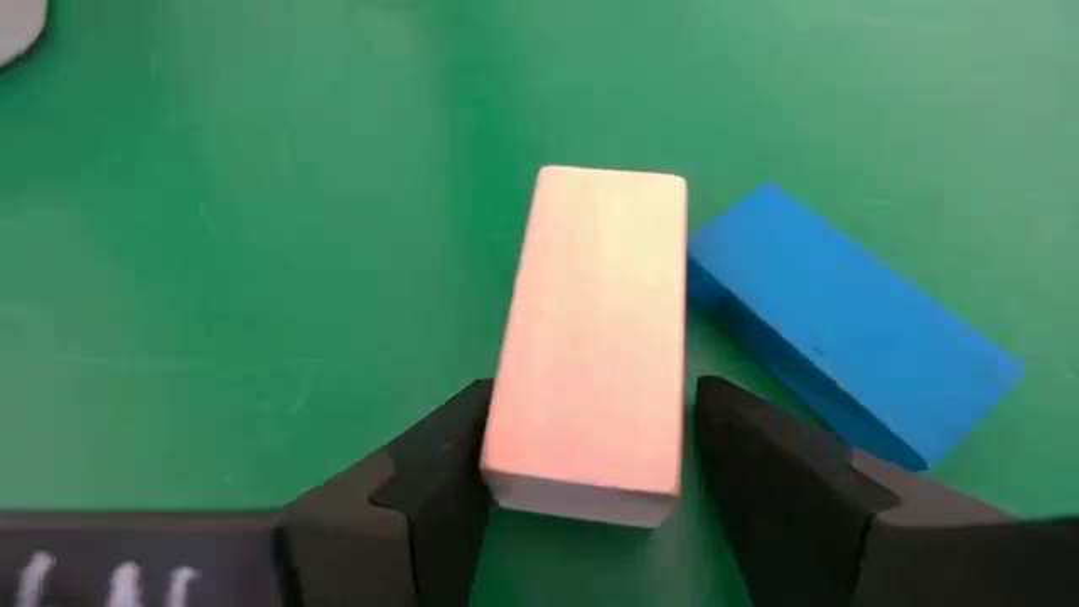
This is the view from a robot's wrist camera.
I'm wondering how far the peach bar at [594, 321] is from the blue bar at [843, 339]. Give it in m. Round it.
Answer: 0.05m
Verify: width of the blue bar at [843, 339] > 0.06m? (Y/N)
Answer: N
